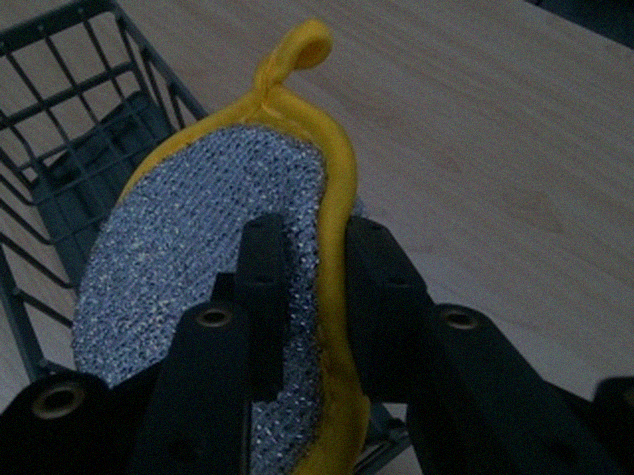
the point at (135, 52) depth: 32.1 centimetres
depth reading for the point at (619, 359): 22.8 centimetres
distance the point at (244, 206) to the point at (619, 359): 21.8 centimetres
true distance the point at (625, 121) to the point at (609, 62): 5.7 centimetres
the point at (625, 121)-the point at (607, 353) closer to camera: The point at (607, 353)
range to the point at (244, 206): 10.5 centimetres
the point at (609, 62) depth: 32.9 centimetres
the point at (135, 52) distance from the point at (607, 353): 36.1 centimetres
